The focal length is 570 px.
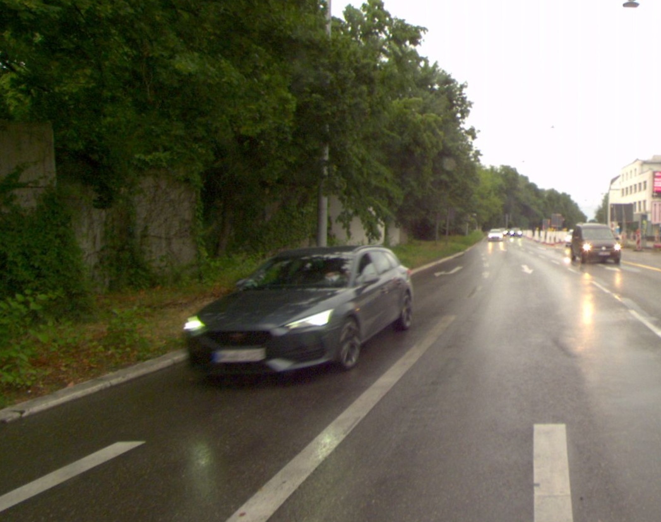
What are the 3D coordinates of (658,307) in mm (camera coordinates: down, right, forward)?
(988, 6575, 10351)

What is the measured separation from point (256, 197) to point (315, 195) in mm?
4385

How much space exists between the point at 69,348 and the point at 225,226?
9172 millimetres

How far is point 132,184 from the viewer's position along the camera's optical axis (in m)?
14.9

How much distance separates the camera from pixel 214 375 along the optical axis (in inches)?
261

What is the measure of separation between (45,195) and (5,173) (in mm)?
547

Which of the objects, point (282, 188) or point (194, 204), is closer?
point (194, 204)

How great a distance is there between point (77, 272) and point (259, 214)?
31.5ft

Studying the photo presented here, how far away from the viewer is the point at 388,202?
27.5m

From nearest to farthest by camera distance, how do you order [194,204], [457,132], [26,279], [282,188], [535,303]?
[26,279] < [535,303] < [194,204] < [282,188] < [457,132]

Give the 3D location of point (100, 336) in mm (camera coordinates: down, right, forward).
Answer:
(1119, -3171, 10472)

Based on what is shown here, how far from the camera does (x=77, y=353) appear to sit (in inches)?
330

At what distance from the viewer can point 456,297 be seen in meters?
14.3

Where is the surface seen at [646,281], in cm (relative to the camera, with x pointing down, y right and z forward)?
(67, 928, 1531)

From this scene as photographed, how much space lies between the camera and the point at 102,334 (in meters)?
9.18

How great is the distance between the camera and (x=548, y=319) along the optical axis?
10030 millimetres

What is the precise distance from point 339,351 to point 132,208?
9.13m

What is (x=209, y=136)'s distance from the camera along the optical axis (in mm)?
9731

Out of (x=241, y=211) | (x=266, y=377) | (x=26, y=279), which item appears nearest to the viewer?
(x=266, y=377)

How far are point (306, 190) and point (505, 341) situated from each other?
523 inches

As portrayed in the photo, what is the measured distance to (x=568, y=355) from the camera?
7.06 meters

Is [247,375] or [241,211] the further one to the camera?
[241,211]
